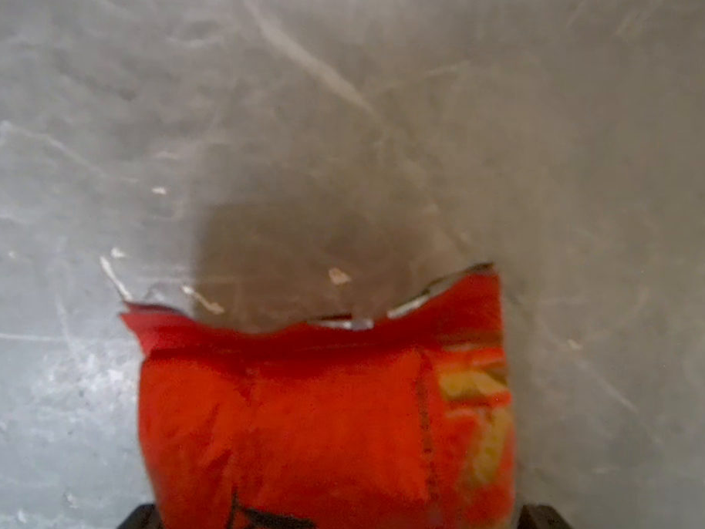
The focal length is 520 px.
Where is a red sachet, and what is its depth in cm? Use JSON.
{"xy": [327, 441], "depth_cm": 7.3}
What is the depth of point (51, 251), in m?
0.095
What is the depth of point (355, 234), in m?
0.093
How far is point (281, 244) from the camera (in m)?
0.094
